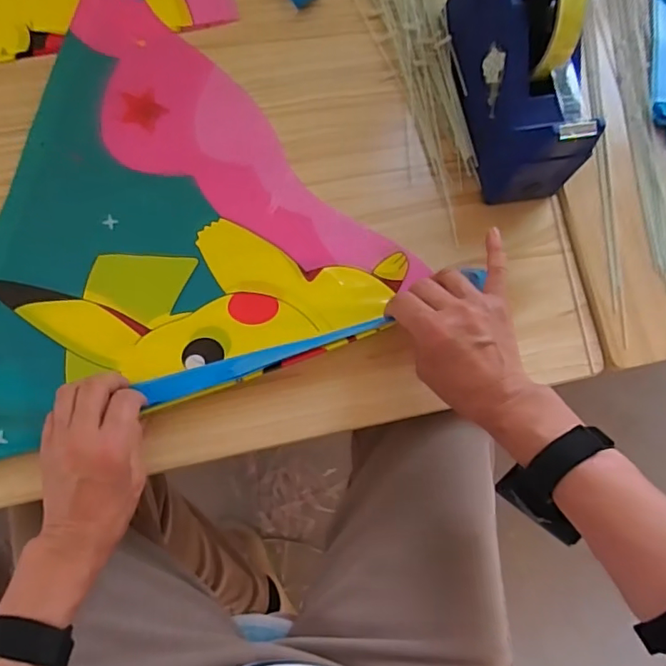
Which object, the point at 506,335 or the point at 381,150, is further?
the point at 381,150

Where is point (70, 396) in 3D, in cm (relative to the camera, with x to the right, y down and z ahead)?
(-20.3, 5.0, 38.2)

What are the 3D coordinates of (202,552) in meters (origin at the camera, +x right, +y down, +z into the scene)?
(-0.171, 0.288, 0.636)

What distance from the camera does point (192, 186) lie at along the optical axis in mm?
497

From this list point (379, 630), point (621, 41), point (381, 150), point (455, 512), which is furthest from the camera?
point (621, 41)

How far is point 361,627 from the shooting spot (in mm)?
417

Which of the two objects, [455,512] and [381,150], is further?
[381,150]

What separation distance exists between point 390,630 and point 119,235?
16.46 inches

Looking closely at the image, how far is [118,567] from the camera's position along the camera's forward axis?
0.439 meters

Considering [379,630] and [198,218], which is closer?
[379,630]

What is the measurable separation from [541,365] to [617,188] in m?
0.187

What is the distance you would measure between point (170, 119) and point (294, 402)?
0.940ft

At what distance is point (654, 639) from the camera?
1.085 ft

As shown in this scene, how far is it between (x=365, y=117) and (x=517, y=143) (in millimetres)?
144

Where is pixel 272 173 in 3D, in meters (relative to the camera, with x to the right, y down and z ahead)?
(-0.059, -0.144, 0.509)

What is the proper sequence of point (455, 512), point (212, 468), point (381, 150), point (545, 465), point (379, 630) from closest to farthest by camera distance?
1. point (545, 465)
2. point (379, 630)
3. point (455, 512)
4. point (381, 150)
5. point (212, 468)

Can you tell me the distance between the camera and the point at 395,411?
0.481 metres

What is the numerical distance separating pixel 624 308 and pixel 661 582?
0.922 feet

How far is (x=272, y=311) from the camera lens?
1.576 ft

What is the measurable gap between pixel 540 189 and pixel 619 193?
0.288 ft

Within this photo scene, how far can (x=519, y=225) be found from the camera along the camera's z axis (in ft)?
1.763

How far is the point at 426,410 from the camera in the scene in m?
0.475

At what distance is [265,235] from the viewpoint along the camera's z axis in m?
0.496
